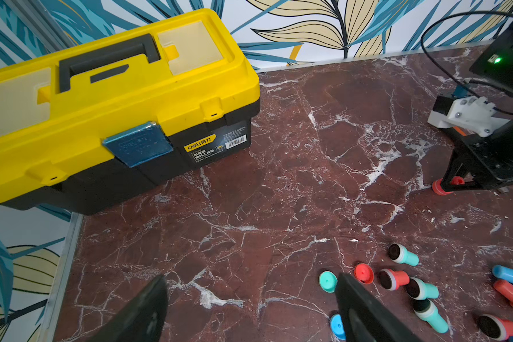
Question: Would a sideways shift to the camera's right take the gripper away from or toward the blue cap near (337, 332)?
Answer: toward

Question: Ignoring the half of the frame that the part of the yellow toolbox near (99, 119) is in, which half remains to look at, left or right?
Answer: right

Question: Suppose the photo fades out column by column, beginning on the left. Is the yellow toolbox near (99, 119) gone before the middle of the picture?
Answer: yes

